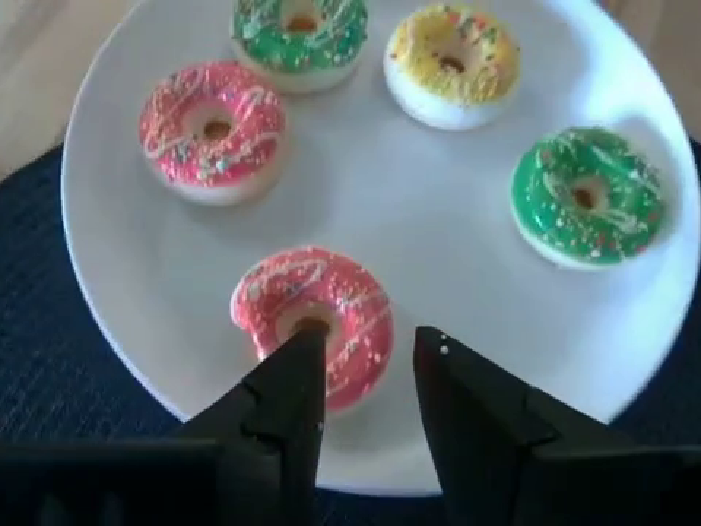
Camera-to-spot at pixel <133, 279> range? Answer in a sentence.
The estimated depth of the spot at pixel <133, 279> from the camera is 135 mm.
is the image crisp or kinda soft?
a bit soft and blurry
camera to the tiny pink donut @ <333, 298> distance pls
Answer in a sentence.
The z-distance from the camera to the tiny pink donut @ <333, 298> is 131 mm.
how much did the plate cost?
Can't tell the plate's price from a photo.
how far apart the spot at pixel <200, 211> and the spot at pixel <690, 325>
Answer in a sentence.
As the crow flies, the spot at pixel <200, 211> to the spot at pixel <690, 325> is 168 mm.
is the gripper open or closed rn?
open
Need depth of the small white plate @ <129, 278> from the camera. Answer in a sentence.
The small white plate @ <129, 278> sits 134 mm from the camera.
